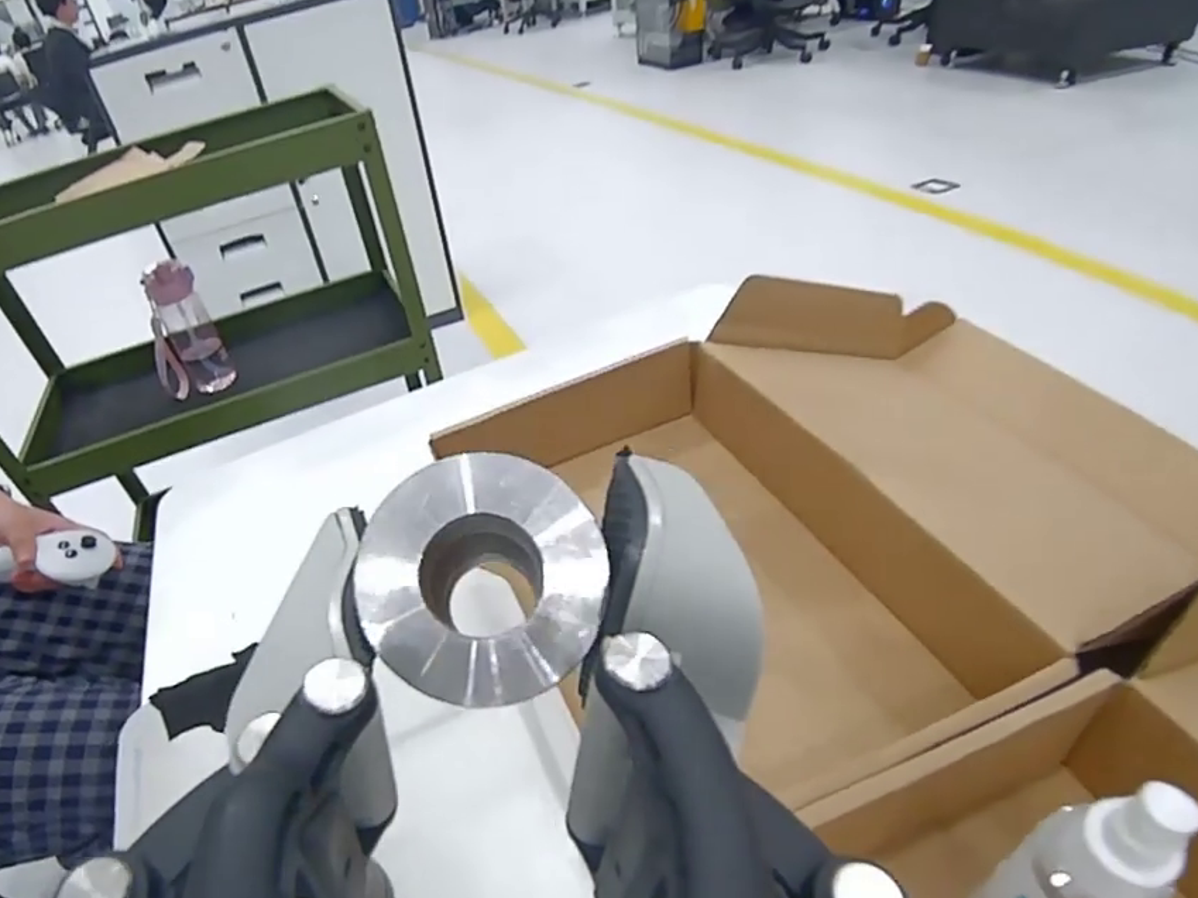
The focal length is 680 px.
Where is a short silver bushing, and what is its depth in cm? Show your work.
Position in the image: (555, 527)
Edge pixels: (353, 580), (607, 580)
Size in the image = 607 - 353 = 254 px
Actual size ~ 3.9 cm
Distance from the camera = focal length * actual size / size in the image = 680 * 3.9 / 254 = 10.4 cm
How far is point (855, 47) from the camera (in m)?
3.778
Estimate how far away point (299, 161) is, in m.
0.839
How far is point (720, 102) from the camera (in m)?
3.338
